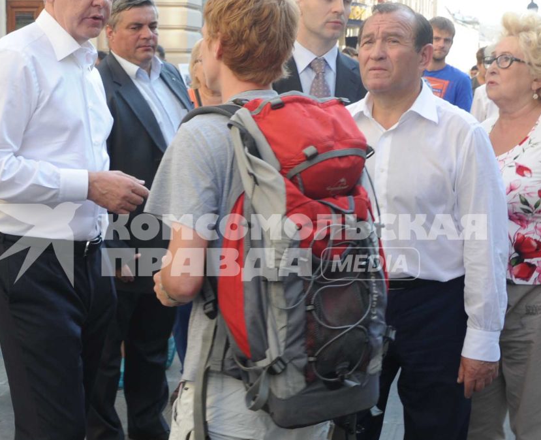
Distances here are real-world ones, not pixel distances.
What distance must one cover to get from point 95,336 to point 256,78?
1.35 meters

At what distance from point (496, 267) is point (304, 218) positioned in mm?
1200

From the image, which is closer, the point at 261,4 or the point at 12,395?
the point at 261,4

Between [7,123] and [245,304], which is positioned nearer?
[245,304]

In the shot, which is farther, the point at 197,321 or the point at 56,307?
the point at 56,307

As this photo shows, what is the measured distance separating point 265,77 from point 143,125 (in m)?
2.54

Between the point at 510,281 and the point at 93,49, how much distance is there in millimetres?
1749

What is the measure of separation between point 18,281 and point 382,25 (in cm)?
147

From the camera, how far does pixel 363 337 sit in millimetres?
2419

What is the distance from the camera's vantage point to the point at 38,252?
3.20 m

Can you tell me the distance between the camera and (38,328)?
3146 millimetres

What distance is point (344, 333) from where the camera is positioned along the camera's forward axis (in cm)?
237

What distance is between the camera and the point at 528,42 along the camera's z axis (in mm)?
3633

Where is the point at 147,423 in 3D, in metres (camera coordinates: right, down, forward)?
(-0.64, 1.06, 5.13)

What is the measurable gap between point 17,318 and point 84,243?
1.15 feet

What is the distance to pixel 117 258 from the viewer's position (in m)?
5.09

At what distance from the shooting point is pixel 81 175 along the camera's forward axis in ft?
10.4

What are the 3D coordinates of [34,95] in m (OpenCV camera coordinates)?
(-0.76, -0.40, 3.18)

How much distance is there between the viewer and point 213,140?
2.37 metres

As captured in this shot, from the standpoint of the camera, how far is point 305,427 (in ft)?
8.26

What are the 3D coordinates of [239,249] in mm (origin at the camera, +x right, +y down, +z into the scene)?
(-73, 70, 2338)
